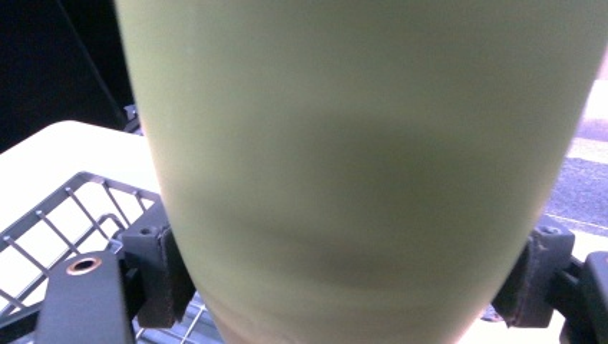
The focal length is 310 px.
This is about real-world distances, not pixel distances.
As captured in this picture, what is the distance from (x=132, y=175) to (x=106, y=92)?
1.067 metres

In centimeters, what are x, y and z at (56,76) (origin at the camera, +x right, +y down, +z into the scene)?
(-82.8, -31.9, 103.8)

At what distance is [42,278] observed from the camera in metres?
0.198

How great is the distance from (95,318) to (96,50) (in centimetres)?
140.0

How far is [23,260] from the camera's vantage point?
28.4 cm

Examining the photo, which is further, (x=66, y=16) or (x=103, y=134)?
(x=66, y=16)

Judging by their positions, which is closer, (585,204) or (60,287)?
(60,287)

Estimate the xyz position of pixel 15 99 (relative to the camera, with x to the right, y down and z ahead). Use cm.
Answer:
(-89.5, -22.4, 96.2)

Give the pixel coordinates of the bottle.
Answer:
(366, 144)

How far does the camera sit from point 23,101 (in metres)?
0.979

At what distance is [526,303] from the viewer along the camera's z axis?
0.070 meters

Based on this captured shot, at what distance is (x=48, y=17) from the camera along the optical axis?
0.965 m

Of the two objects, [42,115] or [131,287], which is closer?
[131,287]

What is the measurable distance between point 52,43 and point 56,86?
0.137 metres

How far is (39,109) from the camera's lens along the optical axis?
1.025m

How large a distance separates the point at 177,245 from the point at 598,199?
160.8 centimetres

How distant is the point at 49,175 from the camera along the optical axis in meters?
0.366

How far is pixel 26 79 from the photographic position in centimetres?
97.0
